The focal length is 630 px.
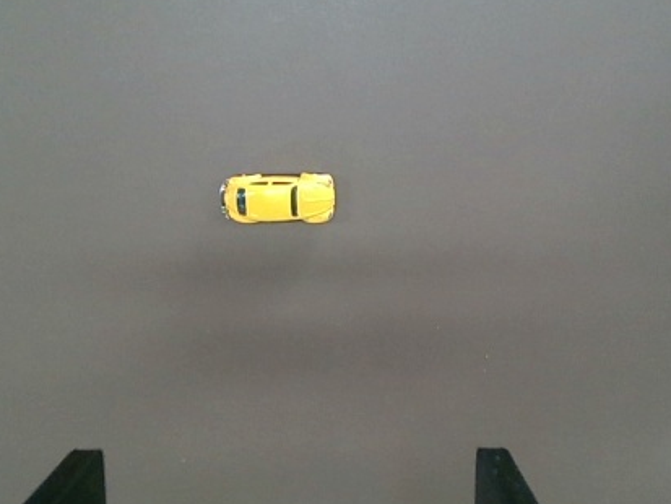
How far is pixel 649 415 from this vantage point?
2.235ft

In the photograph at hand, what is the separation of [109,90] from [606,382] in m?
0.588

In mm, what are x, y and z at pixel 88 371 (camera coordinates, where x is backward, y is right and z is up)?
(-666, -260, -125)

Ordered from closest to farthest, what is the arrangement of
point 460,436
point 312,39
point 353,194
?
point 312,39
point 353,194
point 460,436

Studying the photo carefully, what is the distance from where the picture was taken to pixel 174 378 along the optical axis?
26.32 inches

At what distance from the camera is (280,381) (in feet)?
2.198

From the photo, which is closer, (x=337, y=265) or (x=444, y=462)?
(x=337, y=265)

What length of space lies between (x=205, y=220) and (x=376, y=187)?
17.3 centimetres

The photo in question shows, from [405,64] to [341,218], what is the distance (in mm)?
161

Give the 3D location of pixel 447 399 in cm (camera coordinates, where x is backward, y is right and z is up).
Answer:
(-67.5, 11.9, -15.5)

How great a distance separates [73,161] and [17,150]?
0.056 meters

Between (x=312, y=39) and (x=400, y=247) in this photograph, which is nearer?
(x=312, y=39)

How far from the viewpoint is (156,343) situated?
659mm

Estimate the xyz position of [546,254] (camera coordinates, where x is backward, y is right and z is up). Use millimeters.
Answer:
(-637, 213, -2)

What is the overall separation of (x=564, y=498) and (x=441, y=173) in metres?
0.389

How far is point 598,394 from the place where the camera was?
67.5 cm

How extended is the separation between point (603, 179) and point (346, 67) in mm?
275

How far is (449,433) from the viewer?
68.6cm

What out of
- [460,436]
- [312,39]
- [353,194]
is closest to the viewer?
[312,39]

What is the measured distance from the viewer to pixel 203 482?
69.9 cm

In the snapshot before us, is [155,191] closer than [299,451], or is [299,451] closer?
[155,191]

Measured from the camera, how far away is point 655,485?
0.702 metres

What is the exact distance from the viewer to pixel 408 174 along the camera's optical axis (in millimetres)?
616
